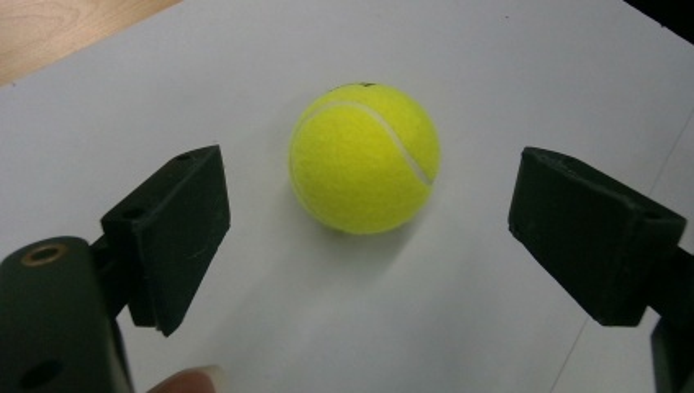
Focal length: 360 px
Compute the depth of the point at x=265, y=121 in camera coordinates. The camera is 19.7 centimeters from the point at x=265, y=121.
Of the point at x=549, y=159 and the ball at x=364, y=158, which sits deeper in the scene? The ball at x=364, y=158 lies farther out.
